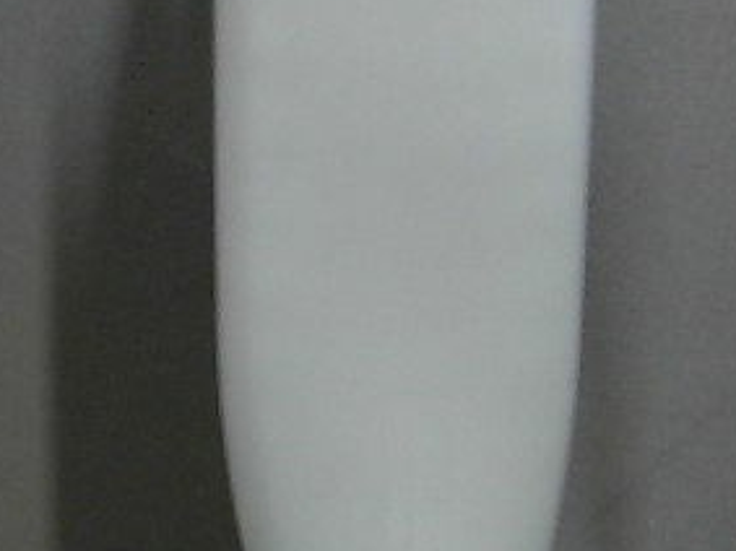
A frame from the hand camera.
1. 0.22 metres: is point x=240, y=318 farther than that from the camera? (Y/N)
N
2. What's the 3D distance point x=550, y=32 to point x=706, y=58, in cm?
Around 11.8 centimetres.
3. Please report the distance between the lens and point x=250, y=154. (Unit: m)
Roughly 0.121 metres.
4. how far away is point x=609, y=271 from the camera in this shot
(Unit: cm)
Its depth is about 22.8 centimetres.
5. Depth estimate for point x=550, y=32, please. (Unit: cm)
Around 12.2 centimetres.
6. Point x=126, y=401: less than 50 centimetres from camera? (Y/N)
Y
